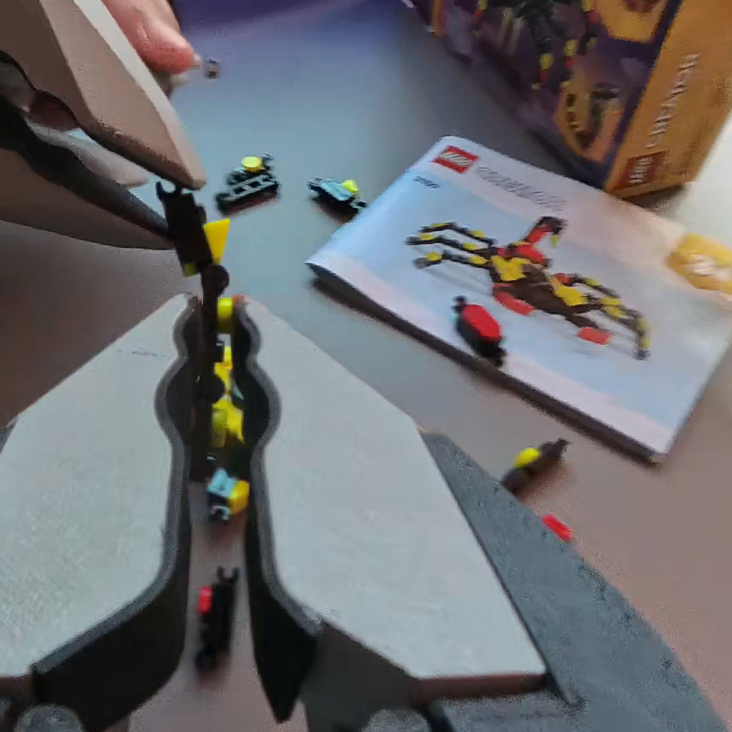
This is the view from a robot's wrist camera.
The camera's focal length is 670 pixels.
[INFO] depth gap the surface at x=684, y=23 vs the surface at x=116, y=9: 8 cm.
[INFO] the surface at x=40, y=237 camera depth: 27 cm.
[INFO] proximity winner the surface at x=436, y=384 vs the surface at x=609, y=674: The surface at x=609, y=674.
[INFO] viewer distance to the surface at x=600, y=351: 25 cm.
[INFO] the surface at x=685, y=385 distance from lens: 25 cm.
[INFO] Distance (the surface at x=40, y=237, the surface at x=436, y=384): 18 cm.
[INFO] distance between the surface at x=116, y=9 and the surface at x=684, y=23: 18 cm.
